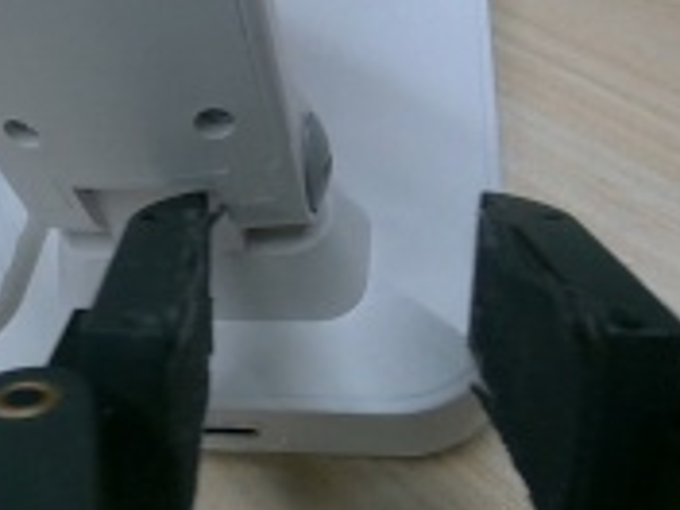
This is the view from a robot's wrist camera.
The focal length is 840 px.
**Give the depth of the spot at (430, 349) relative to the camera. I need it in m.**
0.114m

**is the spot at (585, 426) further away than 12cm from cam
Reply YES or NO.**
NO

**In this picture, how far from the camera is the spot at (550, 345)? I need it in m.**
0.077m

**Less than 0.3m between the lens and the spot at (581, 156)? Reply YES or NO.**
YES

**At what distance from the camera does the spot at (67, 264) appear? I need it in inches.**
4.5in

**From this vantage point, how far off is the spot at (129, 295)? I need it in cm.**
7.8cm

